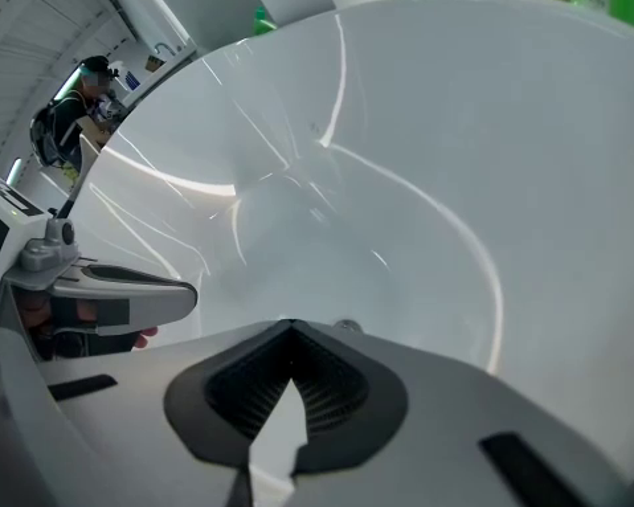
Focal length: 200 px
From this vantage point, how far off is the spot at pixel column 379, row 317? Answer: Maybe 37.2 centimetres.
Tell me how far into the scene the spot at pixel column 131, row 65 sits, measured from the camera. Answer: The spot at pixel column 131, row 65 sits about 50.1 centimetres away.
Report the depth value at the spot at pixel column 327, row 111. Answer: I'd estimate 31.4 centimetres.
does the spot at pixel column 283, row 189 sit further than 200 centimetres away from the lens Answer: No
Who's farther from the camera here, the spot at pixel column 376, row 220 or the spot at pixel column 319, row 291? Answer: The farther one is the spot at pixel column 319, row 291.
